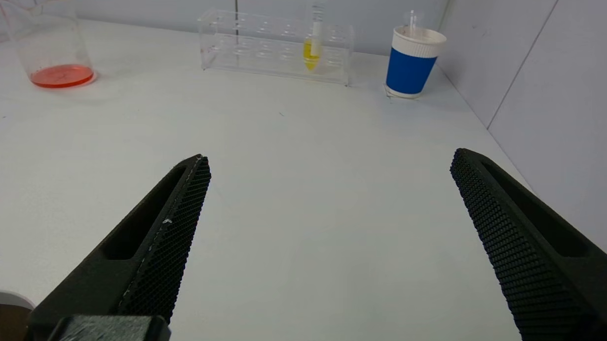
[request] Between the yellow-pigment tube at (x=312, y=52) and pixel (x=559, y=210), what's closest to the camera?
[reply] pixel (x=559, y=210)
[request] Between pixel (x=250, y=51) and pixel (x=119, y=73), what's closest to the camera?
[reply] pixel (x=119, y=73)
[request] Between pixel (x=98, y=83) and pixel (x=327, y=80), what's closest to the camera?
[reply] pixel (x=98, y=83)
